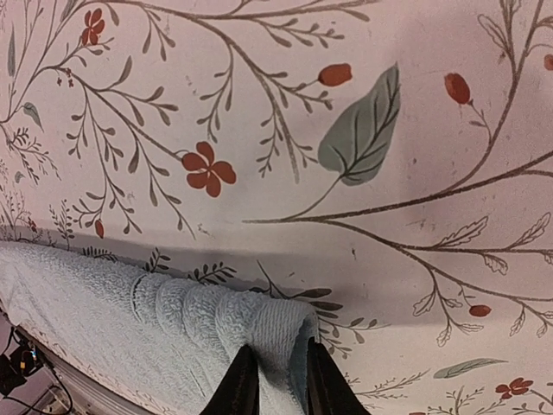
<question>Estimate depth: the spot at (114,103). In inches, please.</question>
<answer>About 3.7 inches.</answer>
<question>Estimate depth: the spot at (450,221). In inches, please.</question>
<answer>About 2.8 inches.</answer>
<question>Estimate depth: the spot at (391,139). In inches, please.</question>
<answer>About 2.7 inches.</answer>
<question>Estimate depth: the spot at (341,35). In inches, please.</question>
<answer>About 2.5 inches.</answer>
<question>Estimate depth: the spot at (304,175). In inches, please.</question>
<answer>About 3.2 inches.</answer>
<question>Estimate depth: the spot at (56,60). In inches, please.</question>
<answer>About 3.8 inches.</answer>
